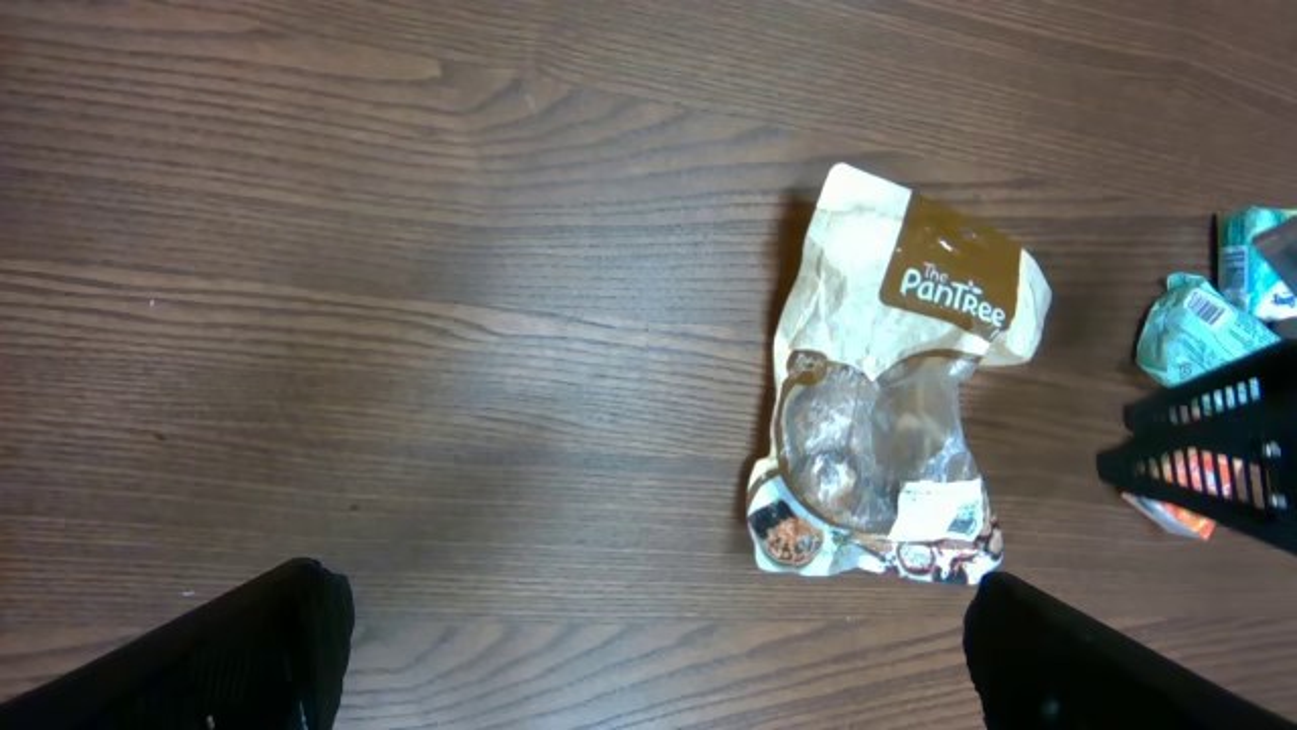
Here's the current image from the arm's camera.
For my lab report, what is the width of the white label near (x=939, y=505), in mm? Around 30 mm.
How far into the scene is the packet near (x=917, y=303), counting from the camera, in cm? Around 32.6 cm.
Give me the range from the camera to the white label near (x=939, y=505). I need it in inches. Around 13.6 in.
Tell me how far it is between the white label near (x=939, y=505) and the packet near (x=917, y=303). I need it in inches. Around 4.3 in.
